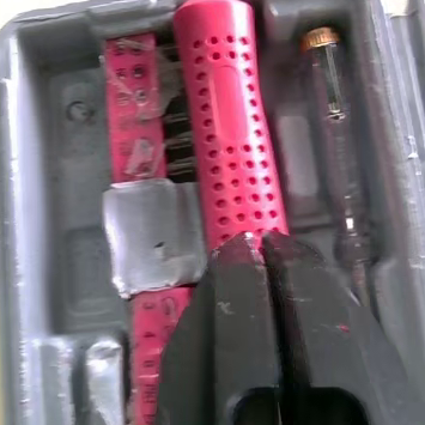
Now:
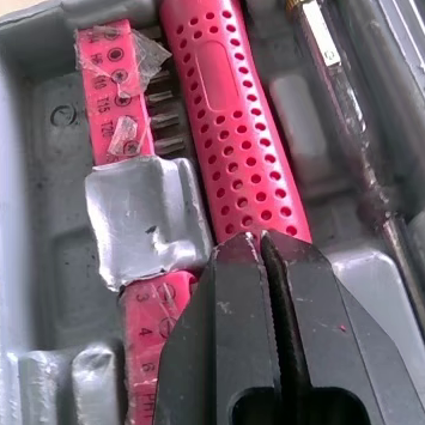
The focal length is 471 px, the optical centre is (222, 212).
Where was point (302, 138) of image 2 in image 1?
[297, 178]
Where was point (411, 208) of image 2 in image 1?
[378, 254]
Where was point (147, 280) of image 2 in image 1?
[154, 292]
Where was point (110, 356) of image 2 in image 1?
[118, 349]
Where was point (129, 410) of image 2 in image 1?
[132, 395]
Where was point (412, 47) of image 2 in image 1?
[404, 117]
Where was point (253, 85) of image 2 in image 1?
[259, 119]
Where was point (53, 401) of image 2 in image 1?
[68, 380]
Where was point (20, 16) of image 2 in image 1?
[46, 15]
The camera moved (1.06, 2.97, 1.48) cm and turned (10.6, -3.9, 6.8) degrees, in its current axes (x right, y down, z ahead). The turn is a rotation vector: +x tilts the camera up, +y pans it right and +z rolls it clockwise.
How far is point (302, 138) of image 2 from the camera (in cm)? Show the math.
Same point in image 1: (297, 178)
Lens distortion: small
Without the rotation = (297, 178) rotated by (-10.6, 3.9, -6.8) degrees = (331, 255)
Parallax in y = 255 - 138 = 117 px
Pixels from centre = 255 - 212 = 43 px
Depth = (focal length · move down - pixels from centre · move ahead) / parallax = (471 · 2.97 - 43 · 1.48) / 117 = (1398.87 - 63.64) / 117 = 1335.23 / 117 = 11.4 cm
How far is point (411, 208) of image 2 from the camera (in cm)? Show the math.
Same point in image 1: (378, 254)
Lens distortion: small
Without the rotation = (378, 254) rotated by (-10.6, 3.9, -6.8) degrees = (430, 324)
Parallax in y = 324 - 208 = 116 px
Pixels from centre = 324 - 212 = 112 px
Depth = (focal length · move down - pixels from centre · move ahead) / parallax = (471 · 2.97 - 112 · 1.48) / 116 = (1398.87 - 165.76) / 116 = 1233.11 / 116 = 10.6 cm
